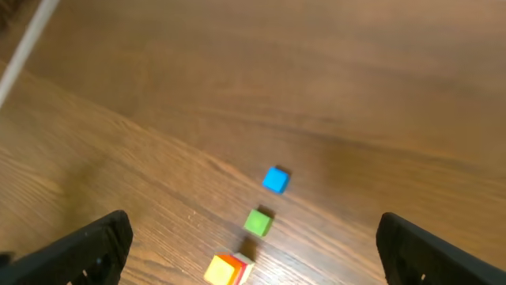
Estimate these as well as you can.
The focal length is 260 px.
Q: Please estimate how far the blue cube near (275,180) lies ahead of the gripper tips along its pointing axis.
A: 21.2 centimeters along the approach axis.
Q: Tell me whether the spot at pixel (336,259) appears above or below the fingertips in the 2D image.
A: In the 2D image, the spot at pixel (336,259) is below the fingertips.
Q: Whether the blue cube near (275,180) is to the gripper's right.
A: yes
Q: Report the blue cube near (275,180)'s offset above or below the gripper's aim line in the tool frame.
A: The gripper should go 13.2 centimeters down.
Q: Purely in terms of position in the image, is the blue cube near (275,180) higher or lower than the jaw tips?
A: The blue cube near (275,180) is higher in the image.
